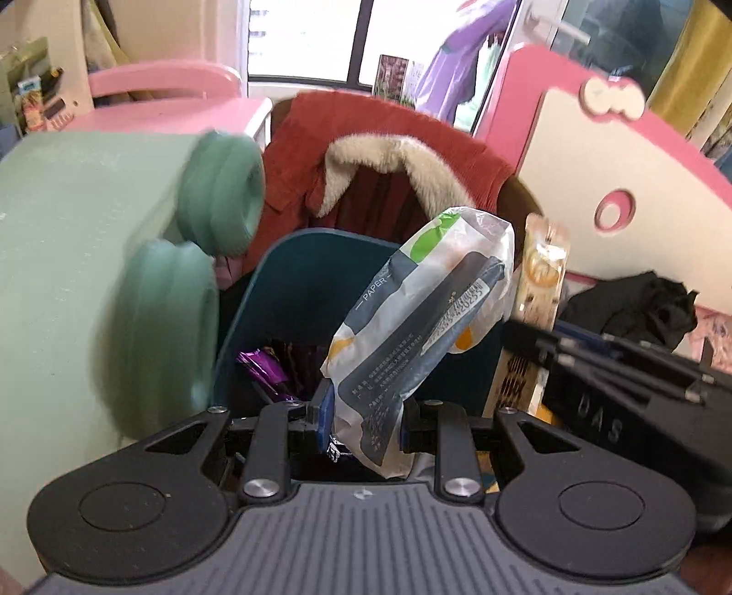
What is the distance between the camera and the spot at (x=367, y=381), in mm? 124 millimeters
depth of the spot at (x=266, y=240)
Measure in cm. 57 centimeters
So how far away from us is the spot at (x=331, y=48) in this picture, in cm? 171 centimeters
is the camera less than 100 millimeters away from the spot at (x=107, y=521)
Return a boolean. True
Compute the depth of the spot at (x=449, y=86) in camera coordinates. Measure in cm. 107 centimeters
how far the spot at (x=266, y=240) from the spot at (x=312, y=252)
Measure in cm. 29 centimeters
